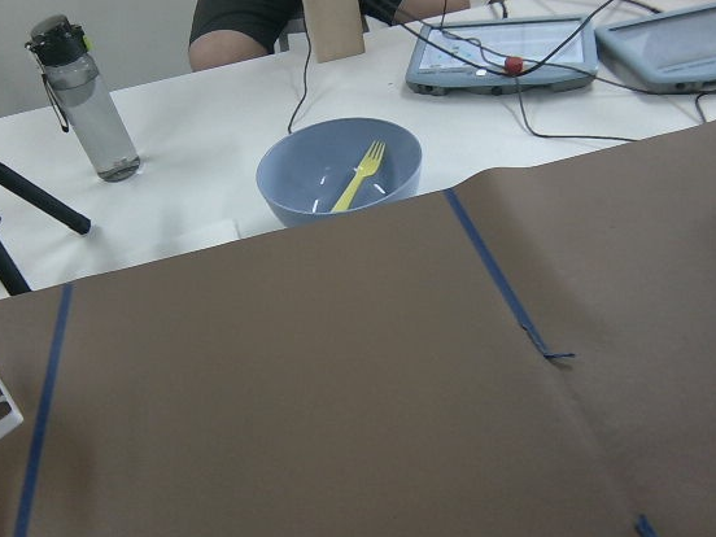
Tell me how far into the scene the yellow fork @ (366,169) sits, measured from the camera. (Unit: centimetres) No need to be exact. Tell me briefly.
The yellow fork @ (366,169) sits about 75 centimetres away.
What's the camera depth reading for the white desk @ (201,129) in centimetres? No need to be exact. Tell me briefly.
99 centimetres from the camera.
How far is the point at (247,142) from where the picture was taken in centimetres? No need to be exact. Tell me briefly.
The point at (247,142) sits about 95 centimetres away.
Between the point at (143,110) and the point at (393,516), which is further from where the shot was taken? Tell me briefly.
I think the point at (143,110).
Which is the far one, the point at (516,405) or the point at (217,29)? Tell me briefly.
Farther: the point at (217,29)
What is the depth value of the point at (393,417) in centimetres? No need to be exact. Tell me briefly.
Close to 44 centimetres.
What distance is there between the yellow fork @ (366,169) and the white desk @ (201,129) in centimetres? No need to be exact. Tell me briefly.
It comes to 38 centimetres.
